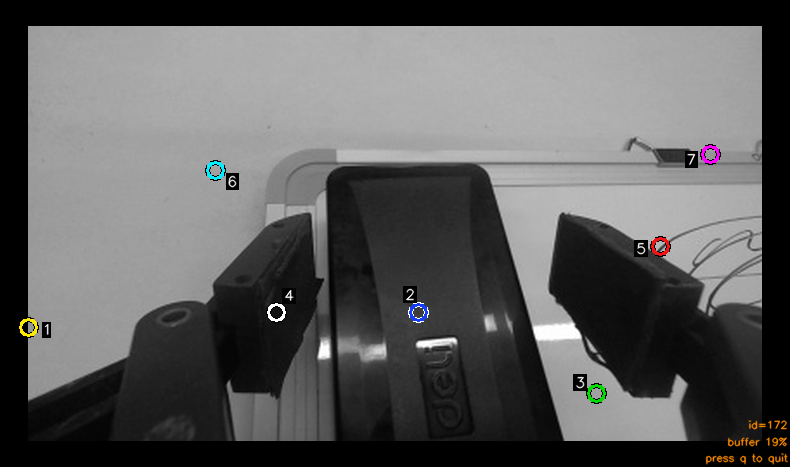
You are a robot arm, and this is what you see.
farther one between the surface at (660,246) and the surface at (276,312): The surface at (660,246).
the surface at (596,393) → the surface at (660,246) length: 7.0 cm.
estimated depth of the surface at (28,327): 11.5 cm.
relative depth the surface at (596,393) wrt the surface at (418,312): 2.8 cm.
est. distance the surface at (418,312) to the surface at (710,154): 16.8 cm.
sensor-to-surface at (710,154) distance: 17.1 cm.
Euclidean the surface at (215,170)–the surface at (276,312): 10.3 cm.
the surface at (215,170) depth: 15.1 cm.
